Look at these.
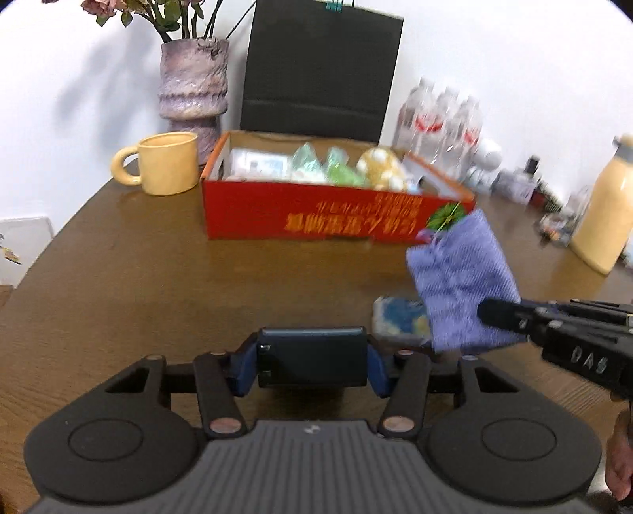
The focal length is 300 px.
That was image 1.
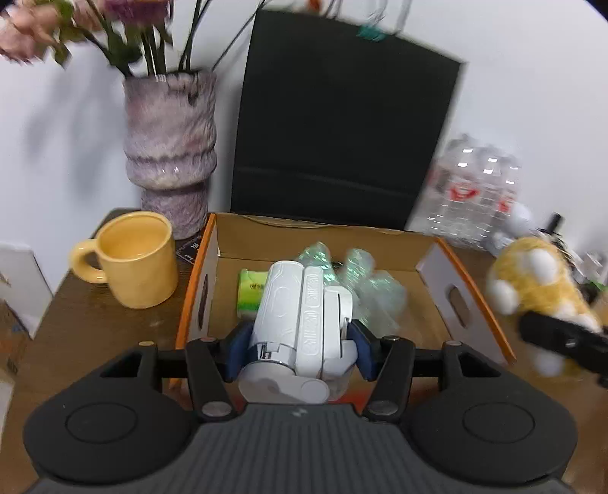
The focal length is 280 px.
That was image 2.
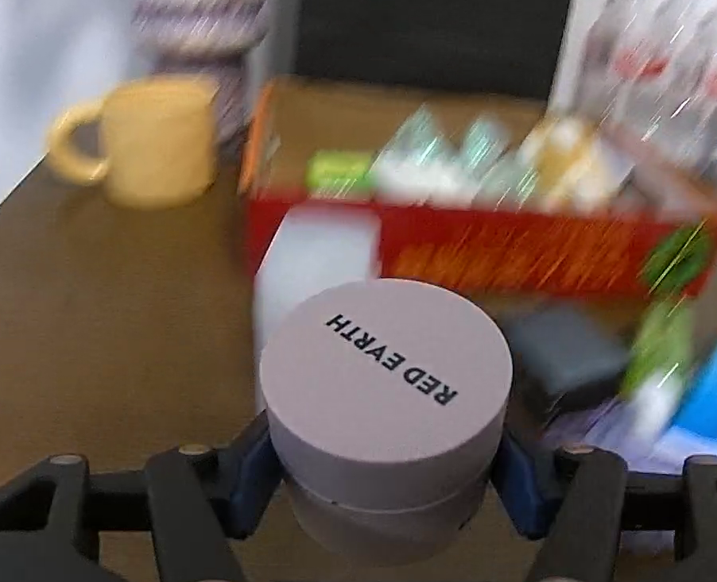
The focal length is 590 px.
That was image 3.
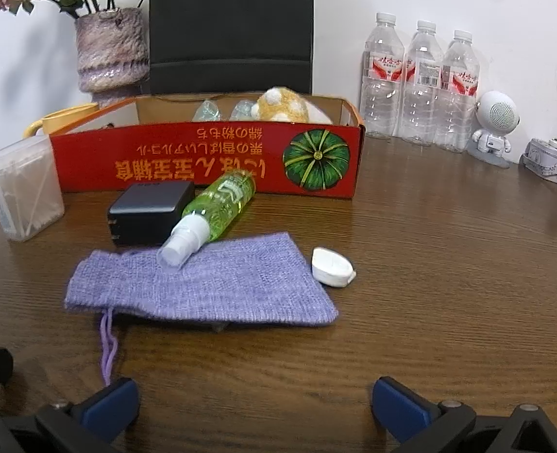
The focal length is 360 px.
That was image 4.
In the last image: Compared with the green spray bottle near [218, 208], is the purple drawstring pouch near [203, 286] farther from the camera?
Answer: nope
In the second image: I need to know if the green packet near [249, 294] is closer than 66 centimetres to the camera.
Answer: yep
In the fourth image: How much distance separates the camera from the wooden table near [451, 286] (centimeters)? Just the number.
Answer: 22.2
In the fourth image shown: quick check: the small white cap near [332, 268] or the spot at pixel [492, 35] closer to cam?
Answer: small white cap near [332, 268]
